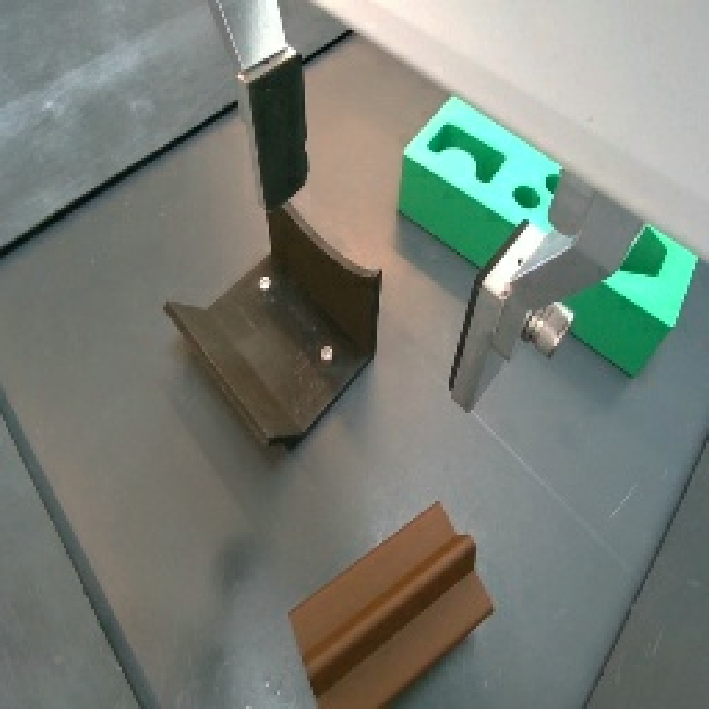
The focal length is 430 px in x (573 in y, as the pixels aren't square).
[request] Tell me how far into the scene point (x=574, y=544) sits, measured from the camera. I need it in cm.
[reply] It's about 28.2 centimetres away.
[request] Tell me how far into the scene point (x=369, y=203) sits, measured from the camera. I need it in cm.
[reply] Roughly 42.3 centimetres.
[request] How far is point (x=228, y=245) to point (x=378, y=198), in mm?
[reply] Around 149 millimetres.
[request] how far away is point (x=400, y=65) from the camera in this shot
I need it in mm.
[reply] The camera is 533 millimetres from point (x=400, y=65).
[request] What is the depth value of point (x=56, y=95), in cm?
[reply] Estimated at 40.0 centimetres.
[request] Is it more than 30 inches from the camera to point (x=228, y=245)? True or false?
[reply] False
